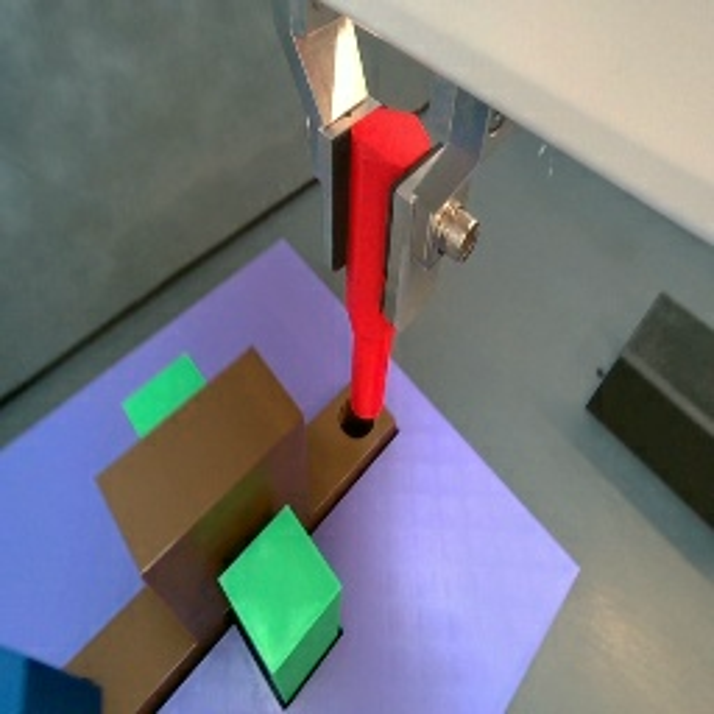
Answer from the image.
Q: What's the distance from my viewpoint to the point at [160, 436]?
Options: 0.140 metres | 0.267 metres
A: 0.140 metres
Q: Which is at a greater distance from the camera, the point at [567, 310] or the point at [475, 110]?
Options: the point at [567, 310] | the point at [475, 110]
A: the point at [567, 310]
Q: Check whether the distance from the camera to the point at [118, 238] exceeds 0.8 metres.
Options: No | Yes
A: No
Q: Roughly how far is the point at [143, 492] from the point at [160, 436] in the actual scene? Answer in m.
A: 0.015 metres
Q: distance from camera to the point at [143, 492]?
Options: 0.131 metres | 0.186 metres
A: 0.131 metres
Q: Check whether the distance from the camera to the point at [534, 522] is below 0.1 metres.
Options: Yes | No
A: No
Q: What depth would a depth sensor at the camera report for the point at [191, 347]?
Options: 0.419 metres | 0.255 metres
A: 0.255 metres
